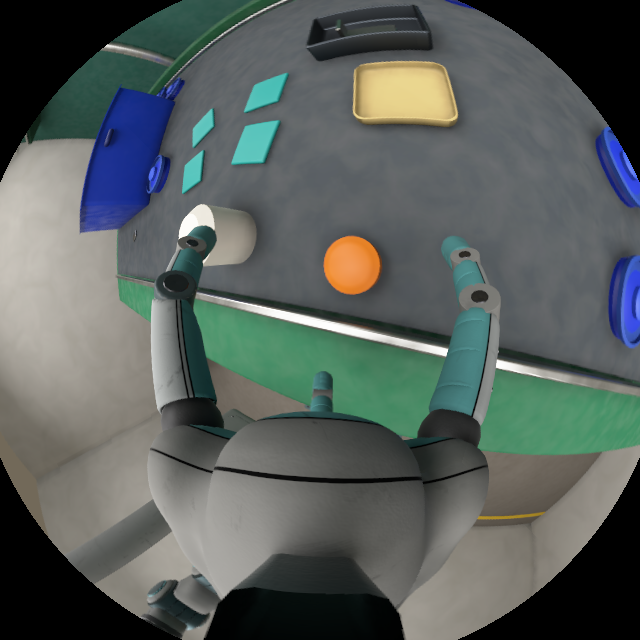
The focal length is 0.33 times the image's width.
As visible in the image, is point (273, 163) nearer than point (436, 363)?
No

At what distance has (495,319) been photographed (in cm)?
6.7

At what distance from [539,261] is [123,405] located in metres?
3.517

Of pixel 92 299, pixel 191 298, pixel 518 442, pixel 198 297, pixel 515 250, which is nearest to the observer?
pixel 191 298

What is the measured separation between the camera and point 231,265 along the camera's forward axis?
0.331m

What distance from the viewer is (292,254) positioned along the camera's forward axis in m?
0.274

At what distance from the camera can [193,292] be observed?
8.4cm

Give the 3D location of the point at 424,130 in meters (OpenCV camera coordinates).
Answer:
(0.125, -0.226, 0.155)

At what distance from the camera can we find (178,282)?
0.266 ft

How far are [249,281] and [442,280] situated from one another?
275mm

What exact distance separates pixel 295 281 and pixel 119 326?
2.783 meters

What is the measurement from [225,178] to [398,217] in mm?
313

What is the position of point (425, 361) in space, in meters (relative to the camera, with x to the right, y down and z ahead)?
(0.132, 0.052, 0.236)

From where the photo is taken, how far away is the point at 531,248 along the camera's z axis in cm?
13.8

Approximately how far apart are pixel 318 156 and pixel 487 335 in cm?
28.3

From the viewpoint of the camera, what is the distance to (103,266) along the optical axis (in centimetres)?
138.7

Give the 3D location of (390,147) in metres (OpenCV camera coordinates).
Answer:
(0.084, -0.206, 0.181)

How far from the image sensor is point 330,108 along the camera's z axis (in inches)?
7.49

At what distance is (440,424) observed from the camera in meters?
0.052

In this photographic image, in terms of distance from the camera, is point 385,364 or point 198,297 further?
point 198,297

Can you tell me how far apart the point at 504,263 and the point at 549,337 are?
115mm

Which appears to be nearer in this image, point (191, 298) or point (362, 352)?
point (191, 298)

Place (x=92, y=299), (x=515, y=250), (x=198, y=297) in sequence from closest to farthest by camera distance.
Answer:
(x=515, y=250) → (x=198, y=297) → (x=92, y=299)
